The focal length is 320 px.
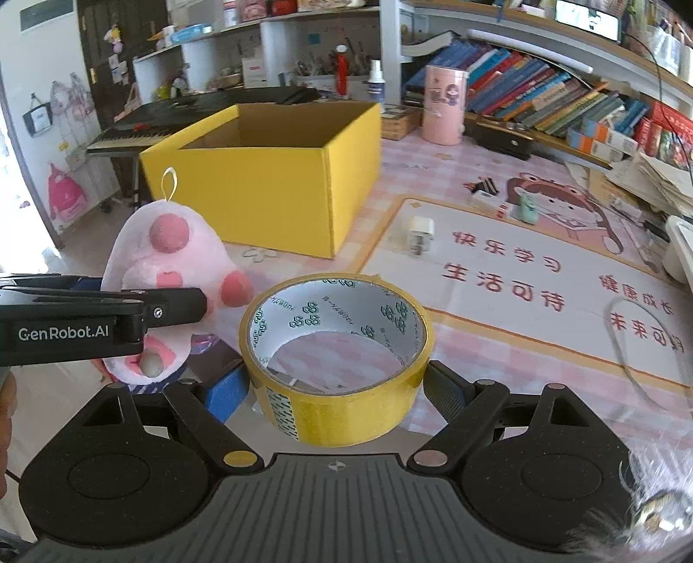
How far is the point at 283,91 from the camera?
77.7cm

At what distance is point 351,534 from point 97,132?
2840 millimetres

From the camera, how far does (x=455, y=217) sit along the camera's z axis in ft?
1.269

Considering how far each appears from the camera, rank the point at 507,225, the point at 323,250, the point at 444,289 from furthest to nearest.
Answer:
the point at 507,225 > the point at 323,250 > the point at 444,289

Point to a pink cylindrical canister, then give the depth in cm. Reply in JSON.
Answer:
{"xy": [445, 106], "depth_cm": 53.1}

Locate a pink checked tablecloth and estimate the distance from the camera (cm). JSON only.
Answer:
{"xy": [433, 165], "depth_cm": 50.9}

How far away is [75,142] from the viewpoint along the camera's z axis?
1.654m

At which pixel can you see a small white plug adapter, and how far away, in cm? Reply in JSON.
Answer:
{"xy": [419, 234], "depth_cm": 32.1}

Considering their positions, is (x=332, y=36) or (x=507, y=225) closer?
(x=507, y=225)

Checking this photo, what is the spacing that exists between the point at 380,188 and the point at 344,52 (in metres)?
0.505

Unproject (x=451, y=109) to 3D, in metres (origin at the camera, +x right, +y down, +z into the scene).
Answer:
(0.226, -0.348, 0.532)

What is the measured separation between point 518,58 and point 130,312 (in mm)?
859

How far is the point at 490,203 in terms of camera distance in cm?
38.4

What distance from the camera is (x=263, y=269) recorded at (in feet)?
1.075

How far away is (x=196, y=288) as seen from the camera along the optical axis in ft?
0.507

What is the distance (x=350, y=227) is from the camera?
1.216 feet

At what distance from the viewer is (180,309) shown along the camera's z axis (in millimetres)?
144

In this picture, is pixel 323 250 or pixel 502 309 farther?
pixel 323 250

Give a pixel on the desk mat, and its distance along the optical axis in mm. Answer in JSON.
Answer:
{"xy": [498, 277], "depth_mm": 303}

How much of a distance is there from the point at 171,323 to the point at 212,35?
1.196 metres

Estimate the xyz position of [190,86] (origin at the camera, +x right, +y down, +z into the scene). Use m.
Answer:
(-0.555, -0.774, 0.975)

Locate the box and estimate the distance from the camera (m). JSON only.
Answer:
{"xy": [269, 173], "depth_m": 0.279}

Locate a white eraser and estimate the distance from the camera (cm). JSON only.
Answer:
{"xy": [490, 205], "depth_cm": 38.3}
